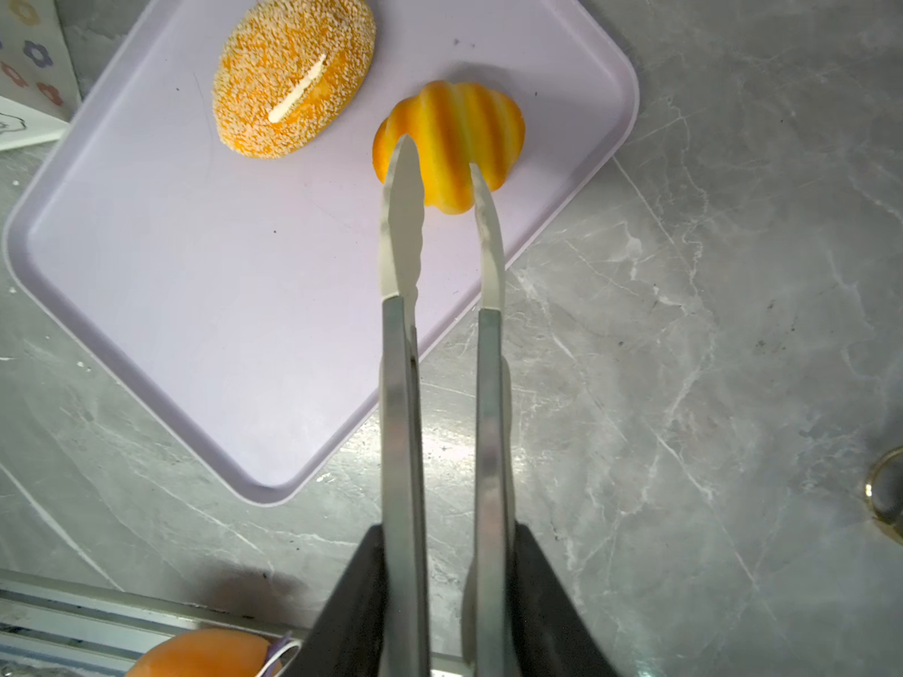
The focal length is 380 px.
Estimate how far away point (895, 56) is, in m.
0.23
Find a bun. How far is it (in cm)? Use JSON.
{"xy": [293, 77], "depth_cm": 20.6}
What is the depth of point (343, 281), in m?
0.27
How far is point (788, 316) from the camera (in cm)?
25.4
